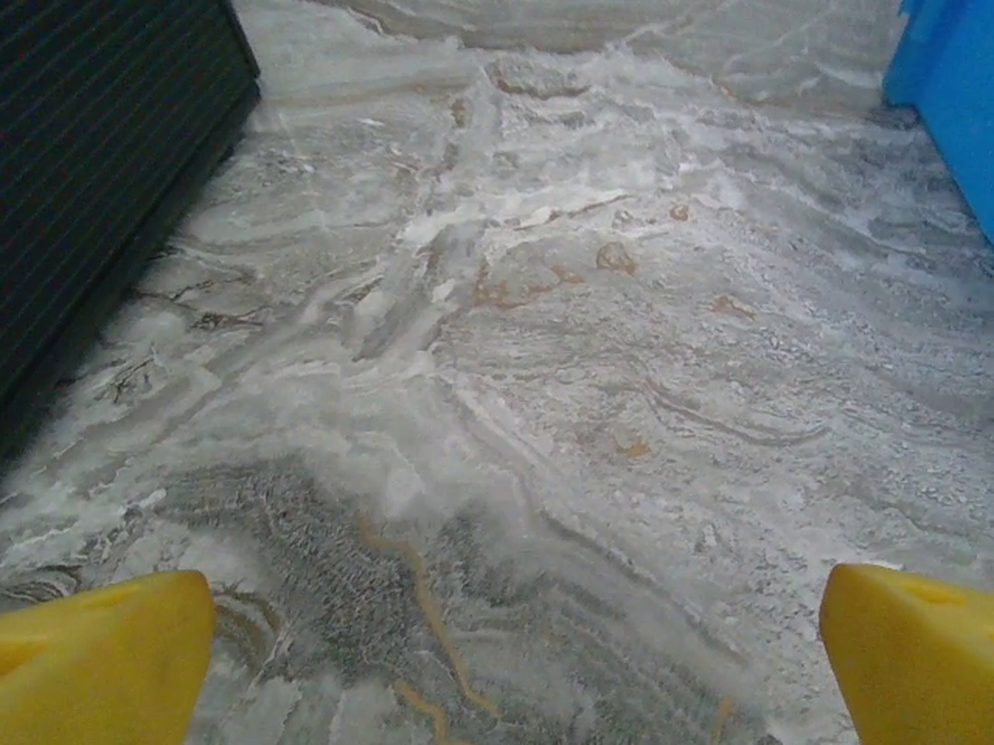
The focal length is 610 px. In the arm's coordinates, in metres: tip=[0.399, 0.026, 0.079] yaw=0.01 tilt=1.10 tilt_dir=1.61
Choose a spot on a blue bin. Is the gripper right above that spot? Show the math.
Blue bin: at (940, 73)
Spot straight below the gripper: (528, 682)
Offset right in the picture ≈ 0.159 m
Offset up in the picture ≈ 0.201 m
Picture right, in the arm's axes = (cos(yaw), sin(yaw)) = (cos(0.01), sin(0.01)) = (1.000, 0.010)
Picture up, in the arm's axes = (-sin(yaw), cos(yaw)) = (-0.010, 1.000)
Move = offset right · picture right + offset up · picture up = 0.159 · (1.000, 0.010) + 0.201 · (-0.010, 1.000) = (0.157, 0.203) m
New position = tip + move = (0.399, 0.026) + (0.157, 0.203) = (0.556, 0.229) m
Distance to move = √(0.157² + 0.203²) = 0.257 m
Lined up (within 0.02 m)? 0.257 ≥ 0.02, so no
